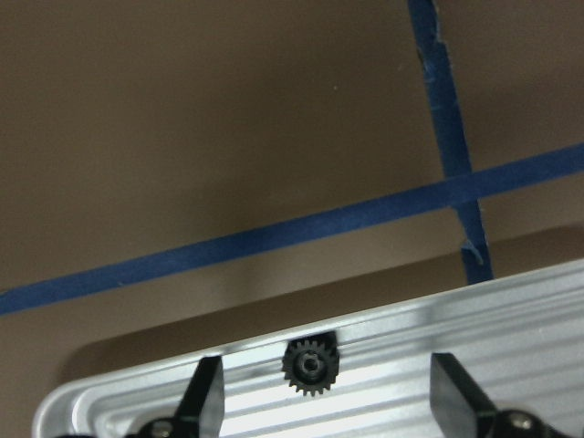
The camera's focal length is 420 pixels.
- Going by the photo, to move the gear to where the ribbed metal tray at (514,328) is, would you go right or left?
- right
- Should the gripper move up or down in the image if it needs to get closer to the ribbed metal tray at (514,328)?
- up
